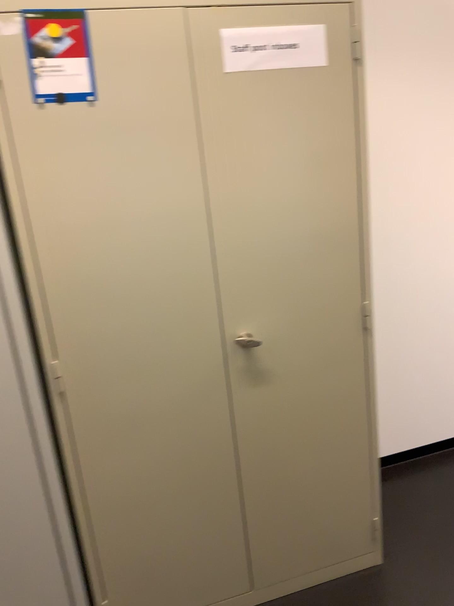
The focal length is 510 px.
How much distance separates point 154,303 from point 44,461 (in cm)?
53

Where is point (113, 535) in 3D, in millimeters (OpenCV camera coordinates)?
(-342, 726, 1539)

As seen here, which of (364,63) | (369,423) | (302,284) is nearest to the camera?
(302,284)

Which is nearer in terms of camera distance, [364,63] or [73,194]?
[73,194]

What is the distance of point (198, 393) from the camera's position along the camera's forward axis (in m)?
1.51

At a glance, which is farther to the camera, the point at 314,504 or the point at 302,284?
the point at 314,504

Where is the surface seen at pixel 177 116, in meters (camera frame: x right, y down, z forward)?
(-0.13, -0.47, 1.33)

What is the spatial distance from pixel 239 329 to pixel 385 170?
1090 millimetres

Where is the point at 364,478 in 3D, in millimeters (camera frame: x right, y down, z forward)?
(480, 631, 1755)

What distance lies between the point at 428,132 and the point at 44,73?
5.08ft

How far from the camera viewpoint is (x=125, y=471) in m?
1.50

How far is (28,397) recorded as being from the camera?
1358mm

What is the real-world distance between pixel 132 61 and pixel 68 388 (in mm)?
873

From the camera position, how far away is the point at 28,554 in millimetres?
1458

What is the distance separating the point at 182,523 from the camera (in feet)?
5.22

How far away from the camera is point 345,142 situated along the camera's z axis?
1.47m

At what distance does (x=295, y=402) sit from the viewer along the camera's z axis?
1618 mm

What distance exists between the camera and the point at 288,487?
1681mm

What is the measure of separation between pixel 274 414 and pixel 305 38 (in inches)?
43.5

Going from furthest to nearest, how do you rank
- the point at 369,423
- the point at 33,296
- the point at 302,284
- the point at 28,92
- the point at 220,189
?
the point at 369,423, the point at 302,284, the point at 220,189, the point at 33,296, the point at 28,92

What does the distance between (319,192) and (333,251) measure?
184mm

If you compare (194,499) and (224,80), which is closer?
(224,80)

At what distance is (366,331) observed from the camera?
1.63 metres
